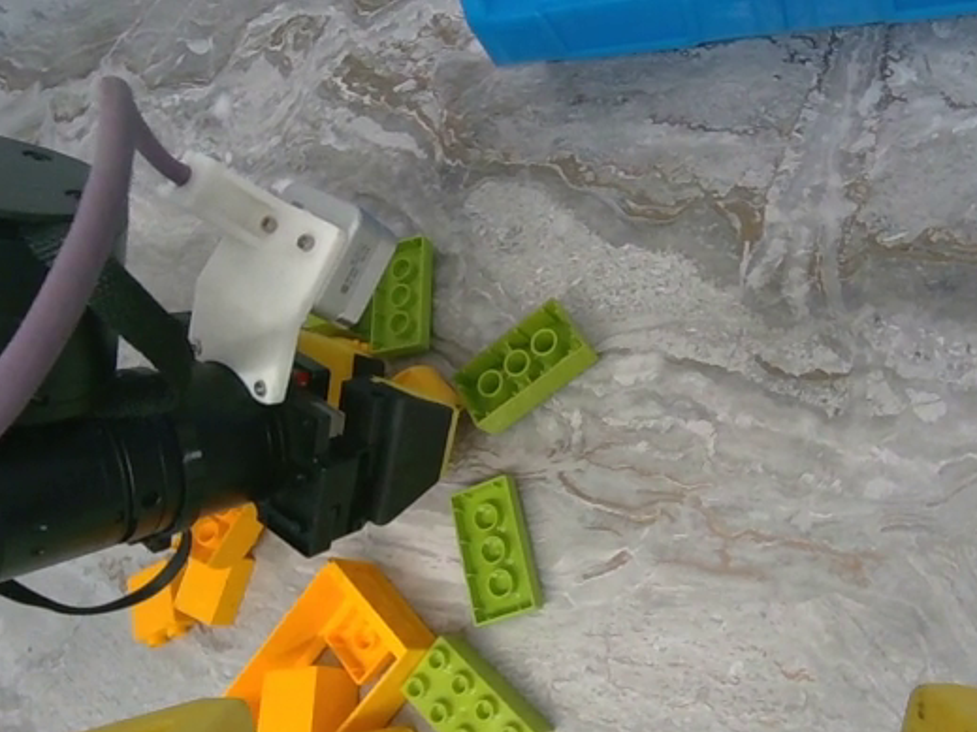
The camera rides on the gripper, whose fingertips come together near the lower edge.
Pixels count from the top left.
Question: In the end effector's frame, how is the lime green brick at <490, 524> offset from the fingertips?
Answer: You'd move 0.038 m to the left, 0.108 m down and 0.230 m forward.

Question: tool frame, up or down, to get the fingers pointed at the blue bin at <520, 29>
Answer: In the gripper's frame, pointing straight at the blue bin at <520, 29> requires the gripper to move up.

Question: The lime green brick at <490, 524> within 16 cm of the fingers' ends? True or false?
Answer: false

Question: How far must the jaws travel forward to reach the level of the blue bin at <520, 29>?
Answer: Roughly 0.346 m ahead of the tips.

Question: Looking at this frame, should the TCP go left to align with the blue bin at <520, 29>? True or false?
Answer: true

